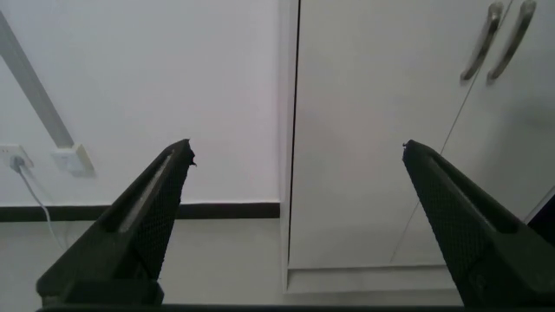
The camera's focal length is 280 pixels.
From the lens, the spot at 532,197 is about 56.2 cm away.
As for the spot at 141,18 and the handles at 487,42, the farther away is the spot at 141,18.
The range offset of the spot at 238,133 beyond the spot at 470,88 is 34.9 cm.
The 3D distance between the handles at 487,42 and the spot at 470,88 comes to 7.1 cm.
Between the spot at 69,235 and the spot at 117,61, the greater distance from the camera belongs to the spot at 69,235.
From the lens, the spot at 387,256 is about 69.0 cm away.
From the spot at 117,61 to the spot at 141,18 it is 11.7 cm.
